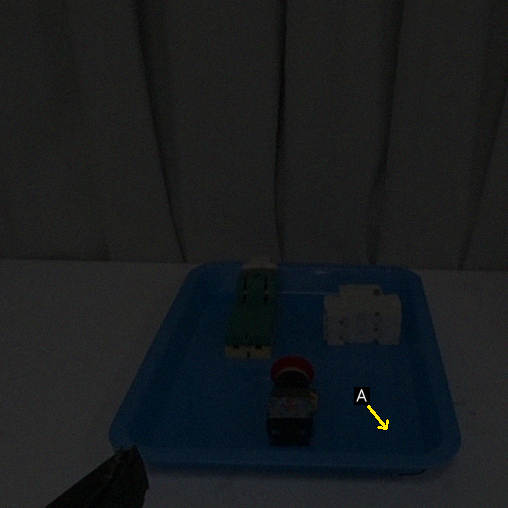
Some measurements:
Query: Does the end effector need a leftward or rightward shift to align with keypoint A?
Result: Right
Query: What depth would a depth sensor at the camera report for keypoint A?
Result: 506 mm
